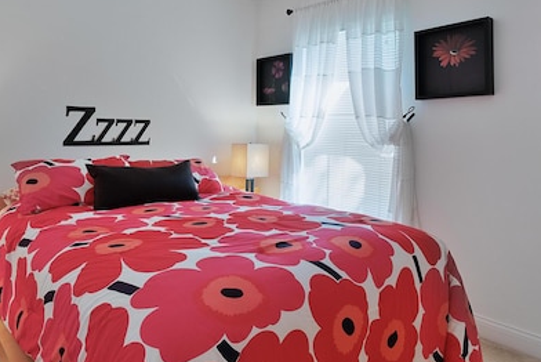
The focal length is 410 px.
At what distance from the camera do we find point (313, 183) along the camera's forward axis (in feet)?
12.0

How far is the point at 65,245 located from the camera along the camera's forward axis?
1.73m

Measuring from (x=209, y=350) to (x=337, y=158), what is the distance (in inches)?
101

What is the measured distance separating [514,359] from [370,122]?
1.68 meters

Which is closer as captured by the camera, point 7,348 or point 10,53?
point 7,348

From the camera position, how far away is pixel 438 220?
9.62 feet

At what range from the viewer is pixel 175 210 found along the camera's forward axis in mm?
2389

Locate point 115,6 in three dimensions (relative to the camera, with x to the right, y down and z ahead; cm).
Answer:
(-124, -139, 310)

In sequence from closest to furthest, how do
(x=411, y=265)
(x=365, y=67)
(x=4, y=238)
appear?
(x=411, y=265), (x=4, y=238), (x=365, y=67)

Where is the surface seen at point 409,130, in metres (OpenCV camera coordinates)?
(0.99, -0.37, 2.98)

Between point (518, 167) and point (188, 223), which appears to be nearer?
point (188, 223)

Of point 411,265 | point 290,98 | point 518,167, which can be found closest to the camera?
point 411,265

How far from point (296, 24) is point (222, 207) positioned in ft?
6.63

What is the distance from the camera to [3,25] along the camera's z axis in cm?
260

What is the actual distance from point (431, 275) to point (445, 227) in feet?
3.78

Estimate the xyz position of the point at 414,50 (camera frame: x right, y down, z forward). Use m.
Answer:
(1.02, -0.93, 2.90)

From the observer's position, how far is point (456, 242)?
2858 mm

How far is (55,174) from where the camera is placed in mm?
2466

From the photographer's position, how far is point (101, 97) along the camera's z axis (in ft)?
10.2

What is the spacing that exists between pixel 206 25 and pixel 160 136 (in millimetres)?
1134

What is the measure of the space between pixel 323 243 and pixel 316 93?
2.09m

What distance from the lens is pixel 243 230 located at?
195 centimetres

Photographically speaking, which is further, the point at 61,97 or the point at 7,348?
the point at 61,97
